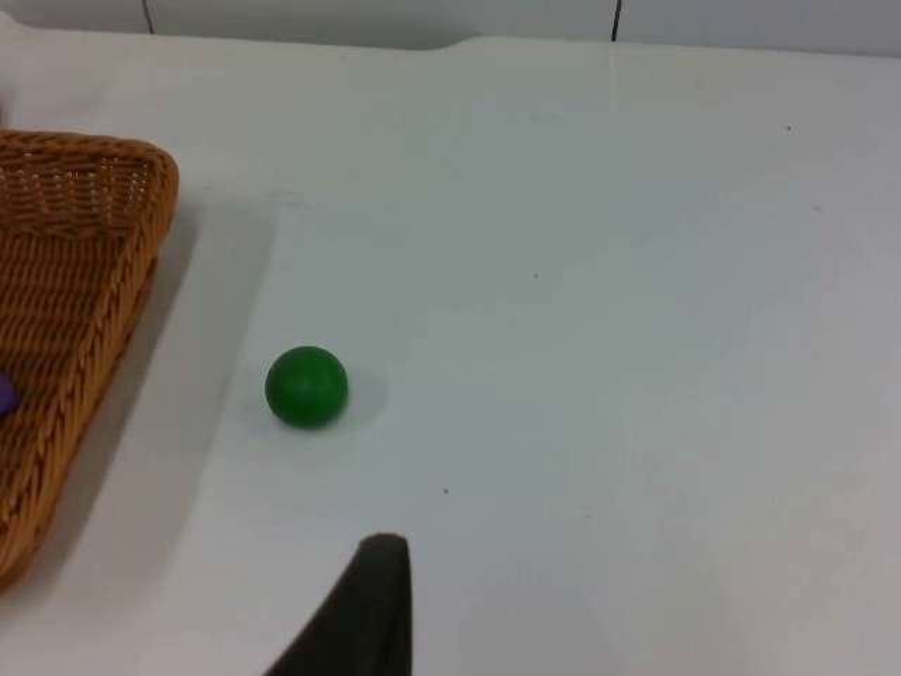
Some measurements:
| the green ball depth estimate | 45 centimeters. |
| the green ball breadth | 4 centimeters. |
